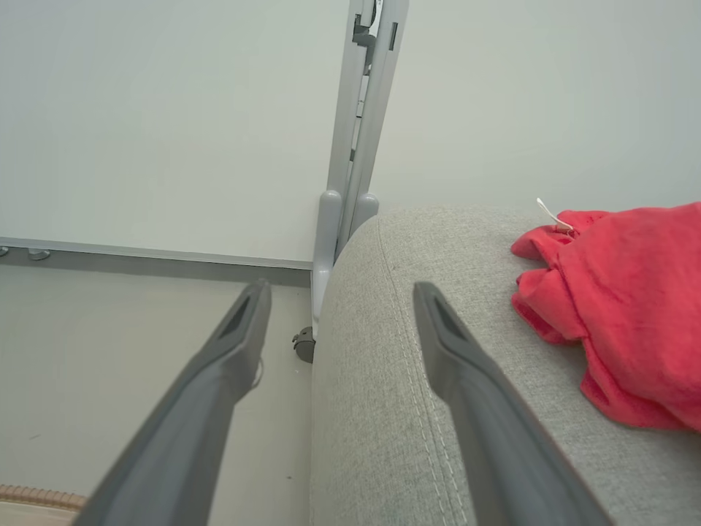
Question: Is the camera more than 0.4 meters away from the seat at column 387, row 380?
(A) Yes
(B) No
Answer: (B) No

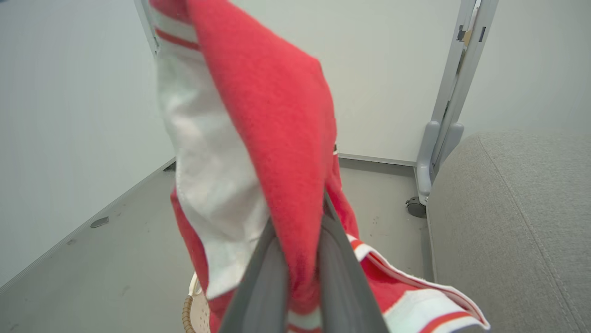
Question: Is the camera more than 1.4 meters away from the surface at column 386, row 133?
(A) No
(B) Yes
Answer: (A) No

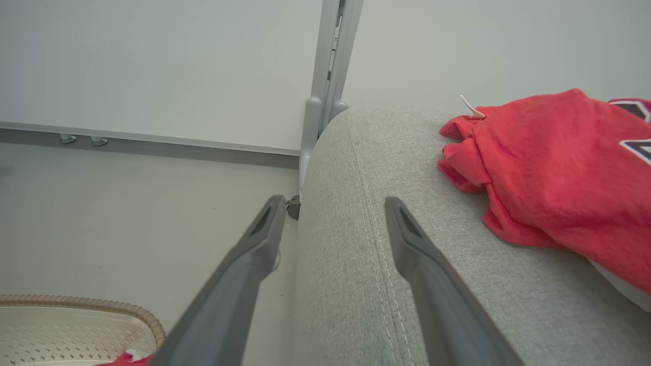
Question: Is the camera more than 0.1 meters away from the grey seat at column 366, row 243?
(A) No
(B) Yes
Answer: (B) Yes

